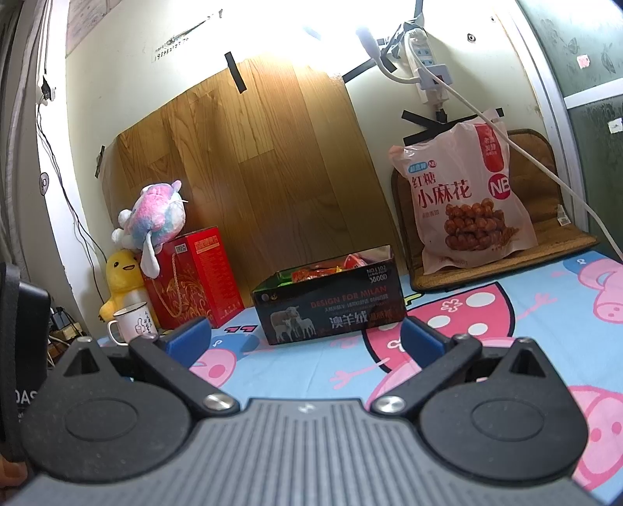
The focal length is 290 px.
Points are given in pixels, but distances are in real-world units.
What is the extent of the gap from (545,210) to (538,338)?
38.2 cm

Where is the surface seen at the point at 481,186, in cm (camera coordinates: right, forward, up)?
(28.2, 39.0, 10.0)

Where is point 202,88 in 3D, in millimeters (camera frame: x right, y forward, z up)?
(-234, 571, 373)

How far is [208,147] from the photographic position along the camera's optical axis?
601mm

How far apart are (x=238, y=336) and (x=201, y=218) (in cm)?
31.5

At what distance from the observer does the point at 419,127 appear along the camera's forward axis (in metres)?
0.489

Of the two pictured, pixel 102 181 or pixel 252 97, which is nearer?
pixel 252 97

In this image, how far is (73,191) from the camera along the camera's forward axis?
735mm

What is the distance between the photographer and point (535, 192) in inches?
16.90

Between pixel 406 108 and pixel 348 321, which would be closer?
pixel 348 321

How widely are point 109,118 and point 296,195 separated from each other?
25.11 inches

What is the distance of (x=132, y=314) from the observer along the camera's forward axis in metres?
0.526

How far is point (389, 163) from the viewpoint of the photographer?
521 mm

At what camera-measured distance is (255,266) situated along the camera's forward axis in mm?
638

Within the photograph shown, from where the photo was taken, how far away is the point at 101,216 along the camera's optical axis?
75.0 centimetres

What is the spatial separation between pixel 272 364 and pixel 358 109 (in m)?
0.470

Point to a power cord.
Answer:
(525,155)

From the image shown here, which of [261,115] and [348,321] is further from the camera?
[261,115]
